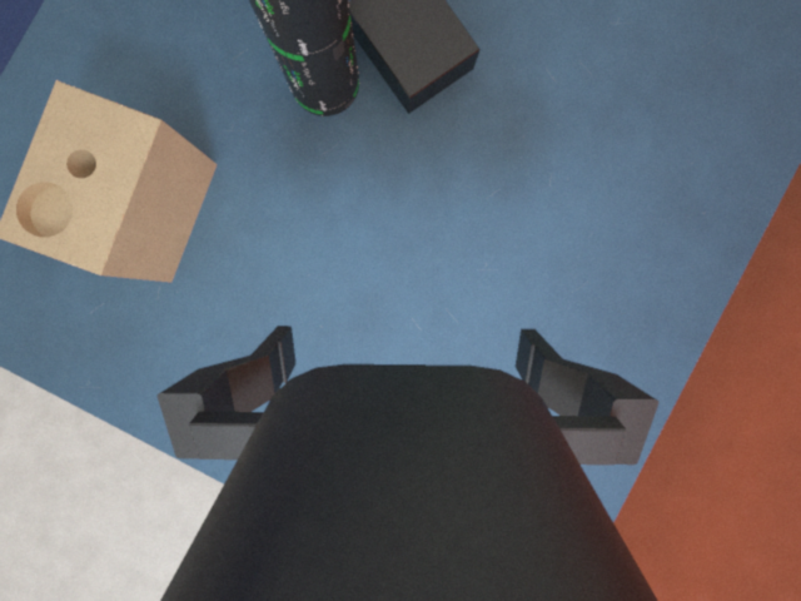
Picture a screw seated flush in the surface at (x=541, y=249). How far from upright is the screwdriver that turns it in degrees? 0°.
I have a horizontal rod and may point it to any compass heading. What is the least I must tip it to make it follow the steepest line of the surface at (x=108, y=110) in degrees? 0°.
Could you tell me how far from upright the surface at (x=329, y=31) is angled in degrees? 0°.
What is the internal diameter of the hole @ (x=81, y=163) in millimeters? 17 mm.
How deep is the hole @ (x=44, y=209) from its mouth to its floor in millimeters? 8 mm.
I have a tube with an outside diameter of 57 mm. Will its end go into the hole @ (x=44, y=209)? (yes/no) No.
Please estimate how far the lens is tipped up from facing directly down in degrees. 2°.
